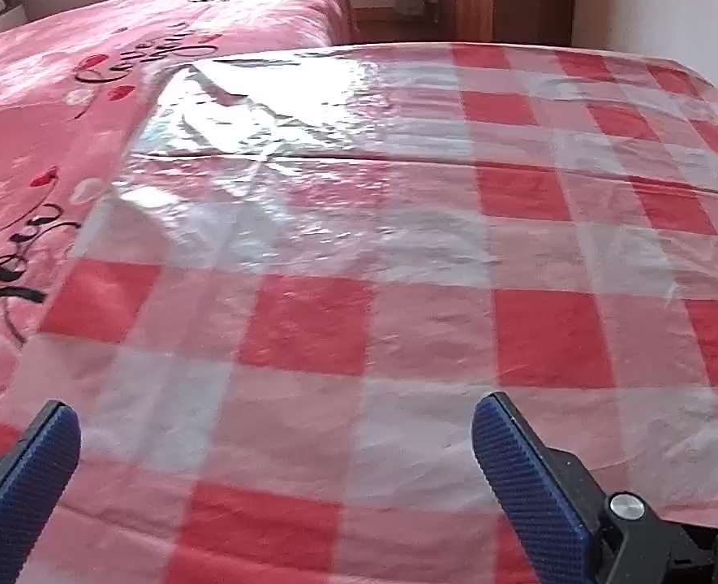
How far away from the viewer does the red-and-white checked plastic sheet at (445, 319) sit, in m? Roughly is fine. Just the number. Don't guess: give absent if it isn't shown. 0.23
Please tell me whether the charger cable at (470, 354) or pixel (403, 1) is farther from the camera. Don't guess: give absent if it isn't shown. absent
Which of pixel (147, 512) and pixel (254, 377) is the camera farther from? pixel (254, 377)
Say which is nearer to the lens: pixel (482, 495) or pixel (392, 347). pixel (482, 495)
